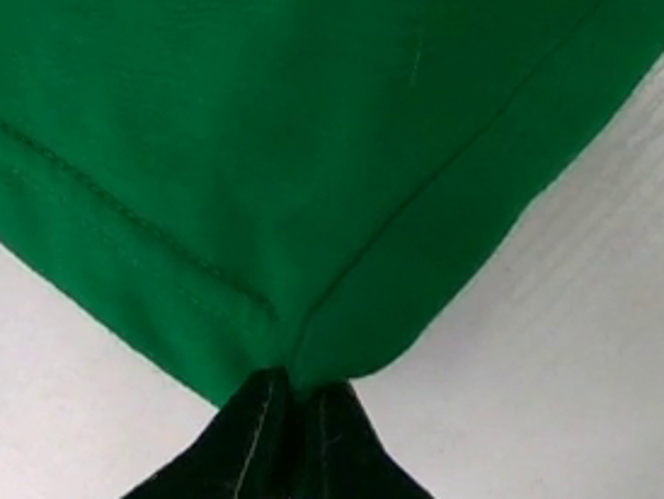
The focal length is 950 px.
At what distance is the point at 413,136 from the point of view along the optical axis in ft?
0.495

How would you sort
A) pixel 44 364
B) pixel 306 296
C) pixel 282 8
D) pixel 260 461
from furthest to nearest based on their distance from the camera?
pixel 44 364, pixel 306 296, pixel 282 8, pixel 260 461

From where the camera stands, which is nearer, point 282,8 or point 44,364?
point 282,8

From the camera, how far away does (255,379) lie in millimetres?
139

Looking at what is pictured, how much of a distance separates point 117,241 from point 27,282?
2.7cm

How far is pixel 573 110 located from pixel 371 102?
31 millimetres

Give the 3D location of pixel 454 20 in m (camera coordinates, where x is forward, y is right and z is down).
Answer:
(0.140, 0.018, -0.034)

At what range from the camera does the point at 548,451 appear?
0.611 ft

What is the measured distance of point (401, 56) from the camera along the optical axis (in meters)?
0.144

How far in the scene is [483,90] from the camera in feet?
0.479

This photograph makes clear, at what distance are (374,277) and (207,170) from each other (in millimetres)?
33

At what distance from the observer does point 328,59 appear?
14.6cm

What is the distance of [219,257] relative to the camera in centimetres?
16.8

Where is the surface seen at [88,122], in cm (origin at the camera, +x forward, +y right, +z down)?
(16.0, -4.1, -2.1)

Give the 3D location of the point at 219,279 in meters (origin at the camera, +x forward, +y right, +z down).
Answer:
(0.170, -0.020, 0.005)

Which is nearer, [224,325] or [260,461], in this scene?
[260,461]

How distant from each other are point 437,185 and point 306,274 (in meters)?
0.028

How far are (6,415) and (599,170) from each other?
0.441ft

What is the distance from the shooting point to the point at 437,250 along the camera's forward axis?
0.160 m

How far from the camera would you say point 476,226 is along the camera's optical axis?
0.517 ft

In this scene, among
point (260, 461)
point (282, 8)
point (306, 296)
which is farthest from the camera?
point (306, 296)

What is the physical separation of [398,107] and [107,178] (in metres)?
0.053

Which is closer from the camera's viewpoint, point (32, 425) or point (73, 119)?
point (73, 119)
